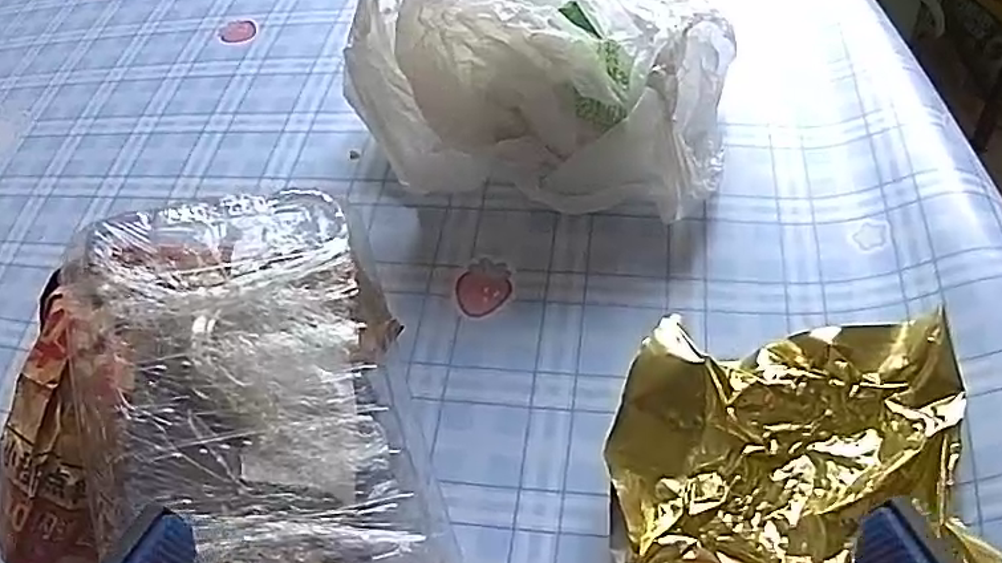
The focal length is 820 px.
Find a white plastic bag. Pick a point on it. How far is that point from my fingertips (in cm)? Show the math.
Where the fingertips would meet: at (524, 499), depth ≈ 12.9 cm
White plastic bag: at (577, 94), depth ≈ 34.0 cm
Forward = object depth − fingertip depth = 34.0 − 12.9 = 21.1 cm
Right of the fingertips ≈ 2.5 cm
Down from the fingertips ≈ -11.2 cm
Straight-line distance = √(forward² + right² + down²) = √(21.1² + 2.5² + (-11.2)²) = 24.0 cm
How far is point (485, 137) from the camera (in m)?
0.35
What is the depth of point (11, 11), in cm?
56.8
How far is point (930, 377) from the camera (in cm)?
27.0
